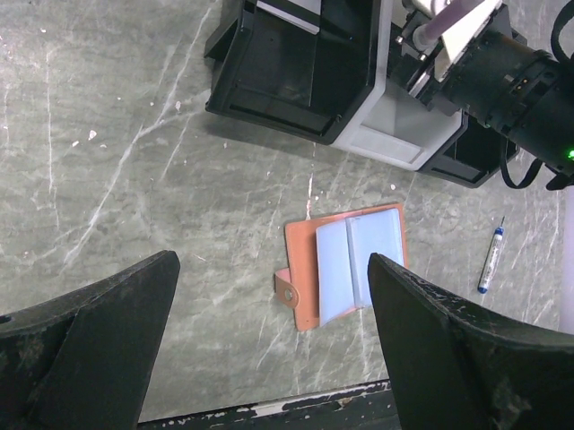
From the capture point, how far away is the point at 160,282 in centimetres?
12.9

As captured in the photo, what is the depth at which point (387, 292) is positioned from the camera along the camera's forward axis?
120 mm

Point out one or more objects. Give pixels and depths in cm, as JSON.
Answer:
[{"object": "blue-white pen", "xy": [490, 260], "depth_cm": 51.1}]

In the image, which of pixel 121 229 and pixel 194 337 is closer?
pixel 121 229

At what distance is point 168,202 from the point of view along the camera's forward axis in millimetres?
275

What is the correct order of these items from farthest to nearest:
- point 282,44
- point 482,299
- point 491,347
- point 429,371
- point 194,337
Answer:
point 482,299, point 282,44, point 194,337, point 429,371, point 491,347

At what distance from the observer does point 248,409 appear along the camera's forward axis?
1.026 feet

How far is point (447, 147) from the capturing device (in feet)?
1.204

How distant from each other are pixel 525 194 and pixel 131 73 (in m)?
0.608

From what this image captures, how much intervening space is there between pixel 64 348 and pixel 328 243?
0.276 metres

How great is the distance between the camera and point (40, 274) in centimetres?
23.2

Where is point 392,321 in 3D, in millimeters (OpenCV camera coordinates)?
(35, 34, 116)

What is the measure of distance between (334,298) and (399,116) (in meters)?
0.219

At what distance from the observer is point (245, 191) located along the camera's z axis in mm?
310

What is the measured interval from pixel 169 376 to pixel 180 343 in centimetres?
2.7

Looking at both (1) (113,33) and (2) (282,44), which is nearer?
(1) (113,33)

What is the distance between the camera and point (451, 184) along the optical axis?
0.470 metres

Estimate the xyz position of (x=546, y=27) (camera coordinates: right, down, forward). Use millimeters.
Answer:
(465, -339, 620)
